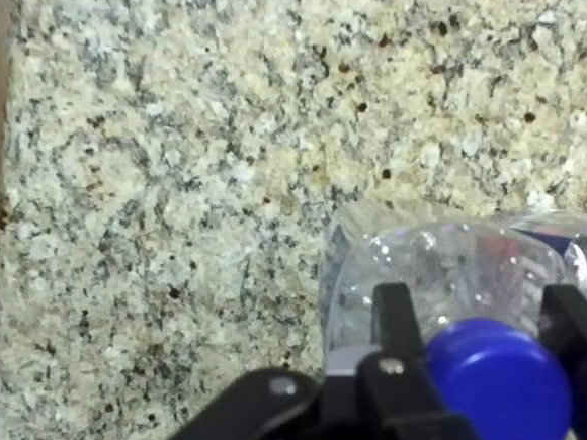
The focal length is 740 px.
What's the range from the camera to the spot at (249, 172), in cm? 35.3 cm
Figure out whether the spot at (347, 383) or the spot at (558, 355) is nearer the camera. The spot at (347, 383)
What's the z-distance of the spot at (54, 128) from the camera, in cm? 35.0 cm
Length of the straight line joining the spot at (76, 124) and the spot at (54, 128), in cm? 1.0 cm
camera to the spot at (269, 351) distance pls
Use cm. 35.6 cm
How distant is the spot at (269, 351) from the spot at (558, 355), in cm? 21.7 cm
